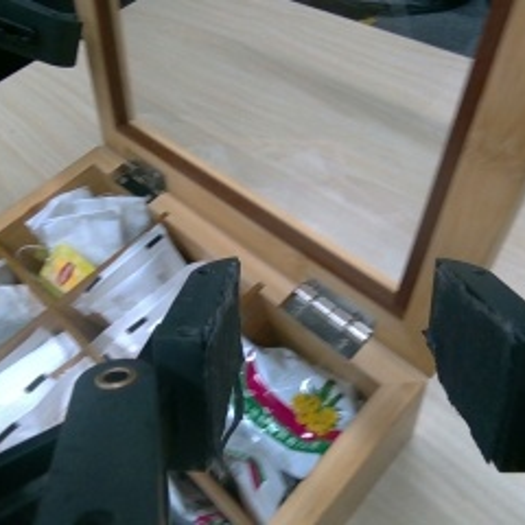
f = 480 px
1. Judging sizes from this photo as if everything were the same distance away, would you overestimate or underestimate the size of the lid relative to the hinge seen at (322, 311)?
underestimate
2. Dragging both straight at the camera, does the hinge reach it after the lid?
no
